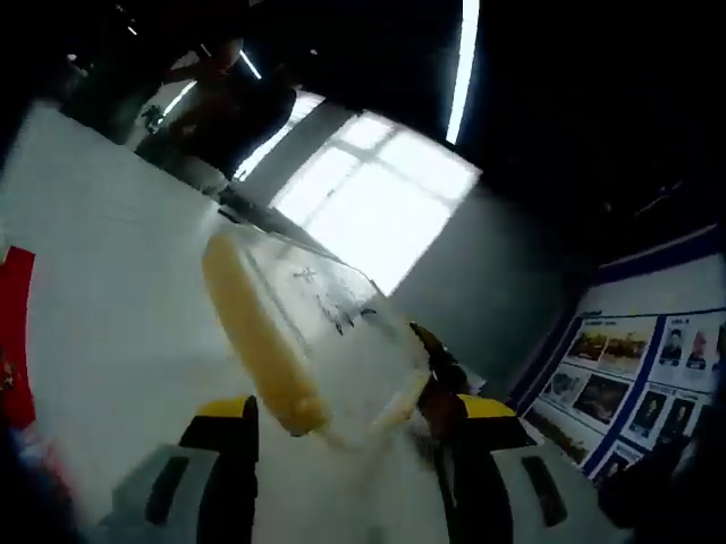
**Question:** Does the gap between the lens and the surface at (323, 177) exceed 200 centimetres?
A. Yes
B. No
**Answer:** A

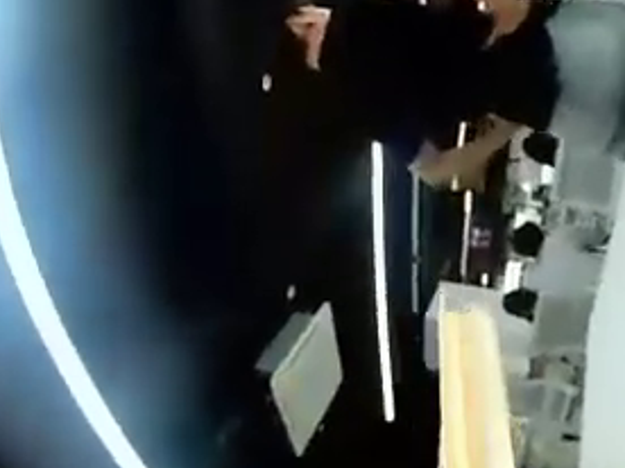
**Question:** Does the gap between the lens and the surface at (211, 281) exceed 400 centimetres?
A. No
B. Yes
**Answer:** A

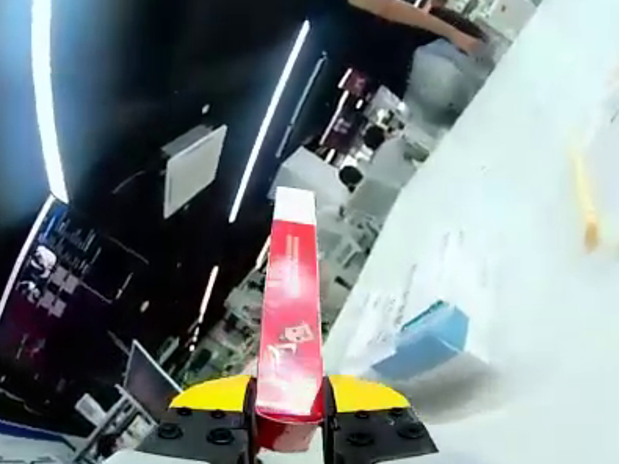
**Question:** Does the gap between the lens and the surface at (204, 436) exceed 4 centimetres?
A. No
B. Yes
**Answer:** B

